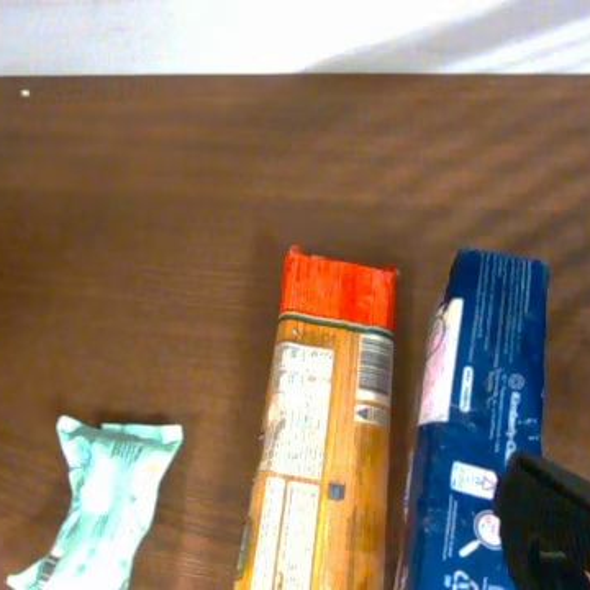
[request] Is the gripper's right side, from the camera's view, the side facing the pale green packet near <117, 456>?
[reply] No.
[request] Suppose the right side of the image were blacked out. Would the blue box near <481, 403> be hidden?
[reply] Yes.
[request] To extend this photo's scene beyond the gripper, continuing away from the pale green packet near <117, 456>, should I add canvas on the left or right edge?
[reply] Right.
